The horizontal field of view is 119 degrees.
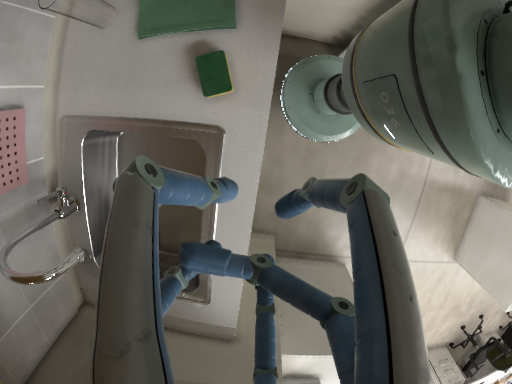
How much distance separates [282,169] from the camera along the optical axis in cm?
145.3

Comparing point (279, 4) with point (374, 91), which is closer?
point (374, 91)

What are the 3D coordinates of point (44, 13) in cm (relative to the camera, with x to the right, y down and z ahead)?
(-54.4, -45.9, 34.1)

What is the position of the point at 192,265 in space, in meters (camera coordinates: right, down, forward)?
(-0.031, 0.036, 0.114)

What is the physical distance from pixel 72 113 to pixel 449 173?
2123mm

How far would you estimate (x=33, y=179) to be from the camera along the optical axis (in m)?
0.479

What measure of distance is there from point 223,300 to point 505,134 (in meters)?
0.758

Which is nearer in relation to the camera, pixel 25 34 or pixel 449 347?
pixel 25 34

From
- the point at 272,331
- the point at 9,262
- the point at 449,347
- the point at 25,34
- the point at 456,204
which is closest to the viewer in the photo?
the point at 272,331

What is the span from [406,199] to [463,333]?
251.7cm

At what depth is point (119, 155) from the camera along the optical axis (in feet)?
2.427

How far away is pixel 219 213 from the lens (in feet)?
1.990

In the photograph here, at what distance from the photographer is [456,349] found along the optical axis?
2.137 m

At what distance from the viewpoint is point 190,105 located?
20.71 inches

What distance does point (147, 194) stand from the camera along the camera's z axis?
0.218ft

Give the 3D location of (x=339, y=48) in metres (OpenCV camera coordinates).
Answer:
(0.487, -0.837, 1.212)

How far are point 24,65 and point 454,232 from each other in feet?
8.531

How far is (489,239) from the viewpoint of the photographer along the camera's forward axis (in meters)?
1.260

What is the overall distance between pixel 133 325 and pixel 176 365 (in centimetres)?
81.6

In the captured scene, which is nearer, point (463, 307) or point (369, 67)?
point (369, 67)

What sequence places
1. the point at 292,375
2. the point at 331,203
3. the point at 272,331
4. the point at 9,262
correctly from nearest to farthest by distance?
1. the point at 331,203
2. the point at 272,331
3. the point at 9,262
4. the point at 292,375

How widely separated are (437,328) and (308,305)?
10.182ft

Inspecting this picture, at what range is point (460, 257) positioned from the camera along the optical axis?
5.091ft
